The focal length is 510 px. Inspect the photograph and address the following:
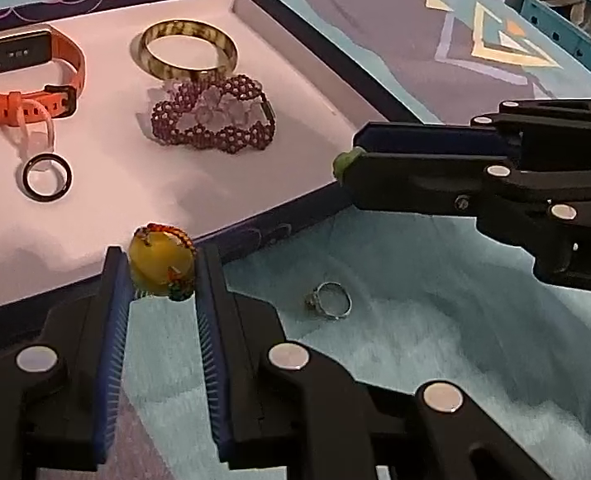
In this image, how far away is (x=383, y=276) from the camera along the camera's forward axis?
0.240 m

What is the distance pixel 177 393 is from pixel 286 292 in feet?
0.214

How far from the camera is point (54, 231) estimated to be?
0.198 meters

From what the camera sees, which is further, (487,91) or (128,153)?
(487,91)

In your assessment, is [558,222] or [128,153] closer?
[558,222]

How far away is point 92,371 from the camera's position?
81 millimetres

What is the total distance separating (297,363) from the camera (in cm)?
8.5

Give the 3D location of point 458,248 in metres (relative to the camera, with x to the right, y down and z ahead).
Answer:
(0.088, 0.007, 0.266)

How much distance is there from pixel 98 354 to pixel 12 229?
0.138 metres

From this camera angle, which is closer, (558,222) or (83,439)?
(83,439)

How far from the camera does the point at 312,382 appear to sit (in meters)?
0.082

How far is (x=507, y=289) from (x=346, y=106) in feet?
0.475

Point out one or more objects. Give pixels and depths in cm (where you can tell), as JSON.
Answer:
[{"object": "orange smartwatch", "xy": [22, 76], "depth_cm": 24.3}, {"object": "mottled amber bangle", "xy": [188, 49]}, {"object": "silver ring", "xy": [330, 301]}, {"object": "yellow bead charm", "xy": [160, 270], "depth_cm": 12.4}, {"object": "dark red beaded bracelet", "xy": [210, 116]}, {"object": "black ring", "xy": [45, 175]}]

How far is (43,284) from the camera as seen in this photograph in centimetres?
18.3

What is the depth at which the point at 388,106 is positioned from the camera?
0.924 feet

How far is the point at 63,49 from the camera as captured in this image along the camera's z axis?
0.249m

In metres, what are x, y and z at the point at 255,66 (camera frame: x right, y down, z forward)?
(-0.023, -0.110, 0.310)

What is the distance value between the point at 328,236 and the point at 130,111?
0.123 m
